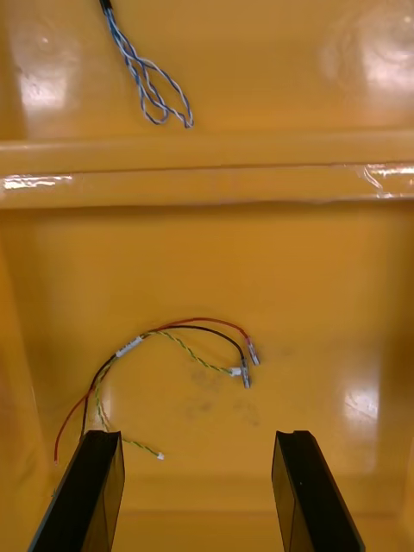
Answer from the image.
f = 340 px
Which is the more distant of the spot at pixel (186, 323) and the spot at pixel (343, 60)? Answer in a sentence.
That would be the spot at pixel (186, 323).
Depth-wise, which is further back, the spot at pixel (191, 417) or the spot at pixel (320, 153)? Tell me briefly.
the spot at pixel (191, 417)
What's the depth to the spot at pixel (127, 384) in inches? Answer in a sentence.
The depth is 10.2 inches.
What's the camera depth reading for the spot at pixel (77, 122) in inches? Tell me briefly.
8.2 inches.
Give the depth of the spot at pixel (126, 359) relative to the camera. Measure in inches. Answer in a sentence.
It's 10.0 inches away.
